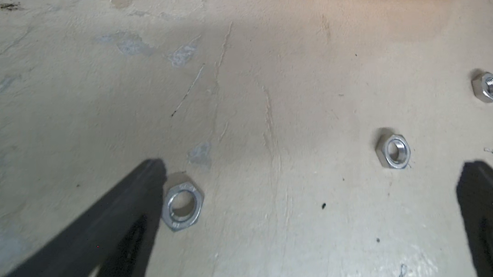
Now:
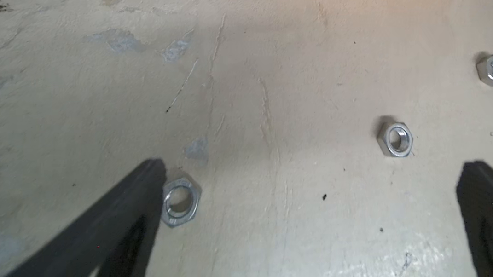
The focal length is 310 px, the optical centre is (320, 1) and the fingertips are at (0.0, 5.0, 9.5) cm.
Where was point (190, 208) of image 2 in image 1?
[193, 213]
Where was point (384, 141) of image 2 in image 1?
[382, 153]
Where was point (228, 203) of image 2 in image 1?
[229, 209]
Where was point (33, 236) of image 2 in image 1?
[35, 236]
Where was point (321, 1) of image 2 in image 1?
[325, 13]
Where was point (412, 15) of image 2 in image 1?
[411, 31]
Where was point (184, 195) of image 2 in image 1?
[187, 200]
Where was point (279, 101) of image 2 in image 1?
[281, 109]
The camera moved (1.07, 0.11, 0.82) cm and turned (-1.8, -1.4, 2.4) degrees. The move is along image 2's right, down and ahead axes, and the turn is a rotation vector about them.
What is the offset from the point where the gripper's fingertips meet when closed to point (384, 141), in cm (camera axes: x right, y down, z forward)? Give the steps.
Match in image 1: (382, 153)
Lens distortion: small
Corrected for the turn = (382, 153) rotated by (1.8, 1.4, -2.4) degrees = (395, 139)
Parallax in x = 395 - 384 = 11 px
Pixels from centre = 395 - 320 = 75 px
Depth = (focal length * move right - pixels from centre * move ahead) / parallax = (310 * 1.07 - 75 * 0.82) / 11 = (331.7 - 61.5) / 11 = 270.2 / 11 = 24.6 cm
Right of the camera ≈ 5.1 cm
Down from the camera ≈ 10.4 cm
Offset = (right, down, depth) - fingertips = (5.1, 10.4, 24.6) - (0.0, 5.0, 9.5) = (5.1, 5.4, 15.1) cm
Between the fingers? no
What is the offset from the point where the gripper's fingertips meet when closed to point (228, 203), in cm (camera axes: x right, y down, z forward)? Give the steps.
Match in image 1: (229, 209)
Lens distortion: small
Corrected for the turn = (229, 209) rotated by (1.8, 1.4, -2.4) degrees = (247, 197)
Parallax in x = 247 - 228 = 19 px
Pixels from centre = 247 - 320 = -73 px
Depth = (focal length * move right - pixels from centre * move ahead) / parallax = (310 * 1.07 - (-73) * 0.82) / 19 = (331.7 - (-59.86)) / 19 = 391.56 / 19 = 20.6 cm
Right of the camera ≈ -6.1 cm
Down from the camera ≈ 12.6 cm
Offset = (right, down, depth) - fingertips = (-6.1, 12.6, 20.6) - (0.0, 5.0, 9.5) = (-6.1, 7.6, 11.1) cm
Between the fingers? no
